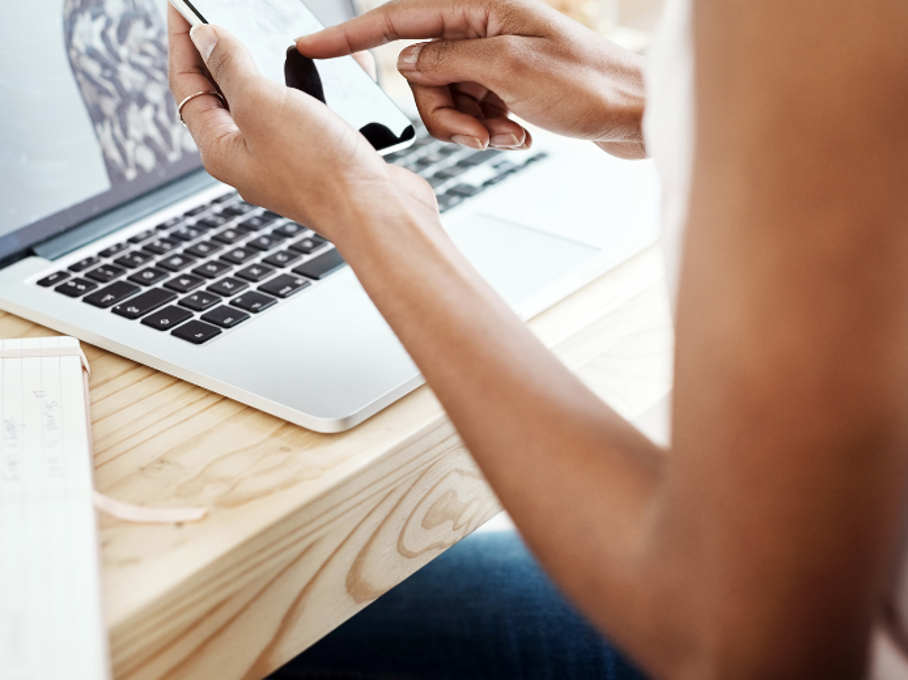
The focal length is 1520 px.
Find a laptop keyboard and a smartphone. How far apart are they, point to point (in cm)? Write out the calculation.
Laptop keyboard: pixel (245, 250), depth ≈ 70.7 cm
Smartphone: pixel (264, 22), depth ≈ 69.3 cm
Offset in the image plane ≈ 10.4 cm
Depth offset = 70.7 - 69.3 = 1.4 cm
Distance = sqrt(offset in the image plane^2 + depth offset^2) = sqrt(10.4^2 + 1.4^2) = 10.5 cm
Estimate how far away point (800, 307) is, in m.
0.465
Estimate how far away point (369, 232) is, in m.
0.564
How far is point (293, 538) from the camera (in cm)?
55.6
